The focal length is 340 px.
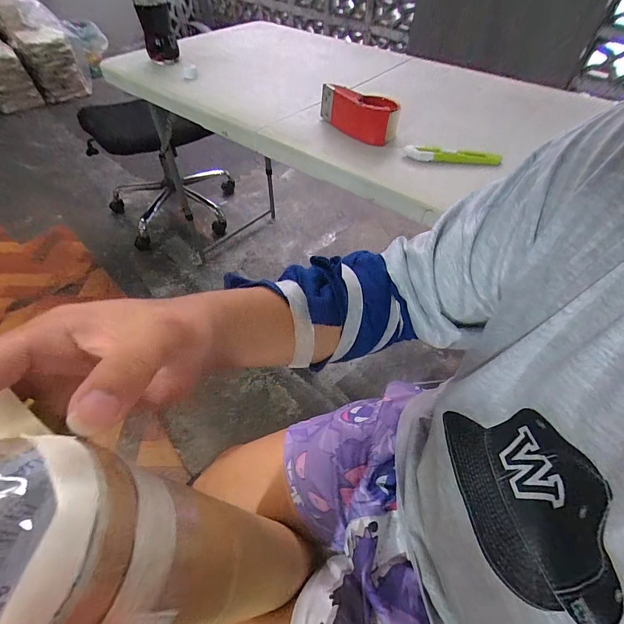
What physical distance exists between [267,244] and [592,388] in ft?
5.283

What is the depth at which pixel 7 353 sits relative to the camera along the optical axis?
0.520 ft

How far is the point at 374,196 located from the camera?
0.567 meters

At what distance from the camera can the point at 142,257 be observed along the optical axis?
1.675 meters

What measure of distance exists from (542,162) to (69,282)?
1.903 meters

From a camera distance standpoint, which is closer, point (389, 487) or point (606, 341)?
point (606, 341)

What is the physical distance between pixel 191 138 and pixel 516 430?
1399 mm

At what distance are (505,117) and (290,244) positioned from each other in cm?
107.3

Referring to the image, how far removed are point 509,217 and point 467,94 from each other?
2.612 ft

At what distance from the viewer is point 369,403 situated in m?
0.526

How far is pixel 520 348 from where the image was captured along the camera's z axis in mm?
246

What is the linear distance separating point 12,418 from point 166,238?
1.759m

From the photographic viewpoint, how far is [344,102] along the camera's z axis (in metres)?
0.629

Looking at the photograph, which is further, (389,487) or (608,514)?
(389,487)

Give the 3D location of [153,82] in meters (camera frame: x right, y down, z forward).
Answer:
(-0.400, -0.580, 0.865)

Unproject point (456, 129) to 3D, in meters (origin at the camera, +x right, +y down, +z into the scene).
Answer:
(0.358, -0.451, 0.848)

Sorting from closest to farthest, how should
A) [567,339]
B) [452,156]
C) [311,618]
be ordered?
[567,339] → [311,618] → [452,156]

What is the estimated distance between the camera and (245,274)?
1686 millimetres

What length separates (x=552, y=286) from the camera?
227 mm

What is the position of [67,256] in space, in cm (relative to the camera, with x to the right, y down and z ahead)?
(-118.1, -26.7, 165.5)

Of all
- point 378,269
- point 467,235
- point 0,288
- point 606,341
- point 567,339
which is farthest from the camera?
point 0,288

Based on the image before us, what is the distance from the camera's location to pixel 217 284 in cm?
164.3

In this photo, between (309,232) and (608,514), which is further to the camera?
(309,232)
